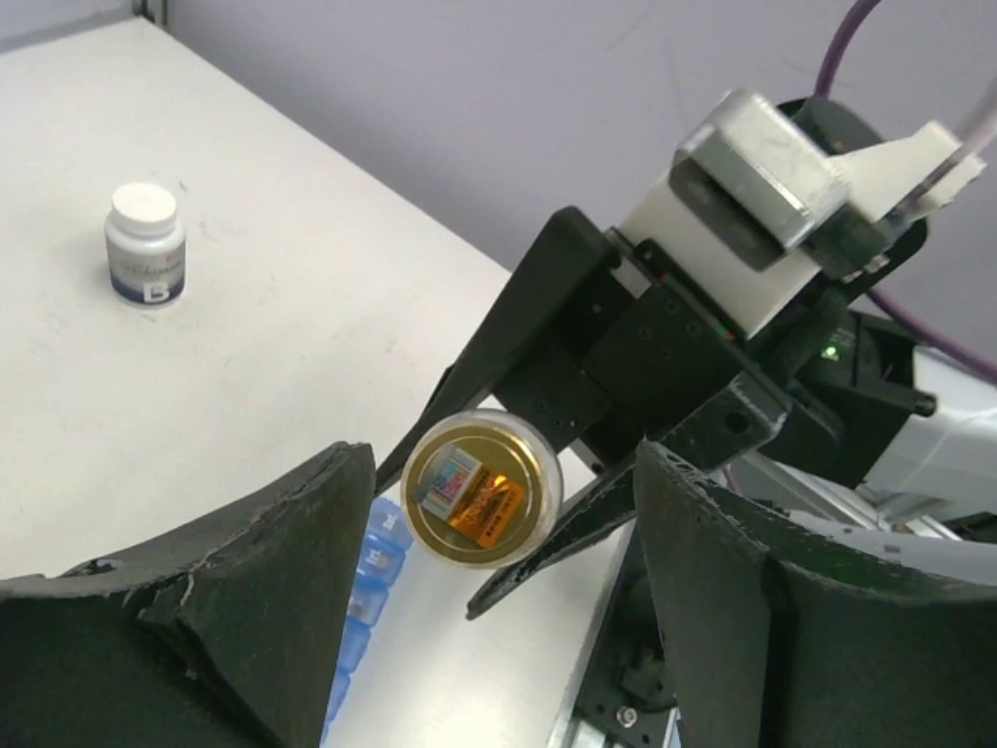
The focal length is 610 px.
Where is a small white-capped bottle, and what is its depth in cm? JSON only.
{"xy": [144, 229], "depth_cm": 40.9}
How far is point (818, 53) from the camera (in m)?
0.471
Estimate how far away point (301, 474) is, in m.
0.115
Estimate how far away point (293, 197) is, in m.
0.592
